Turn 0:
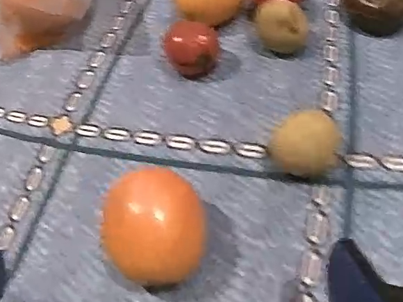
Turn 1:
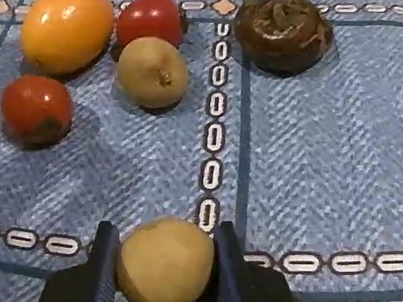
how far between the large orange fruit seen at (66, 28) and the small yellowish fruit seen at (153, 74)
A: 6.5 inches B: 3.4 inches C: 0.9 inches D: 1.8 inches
D
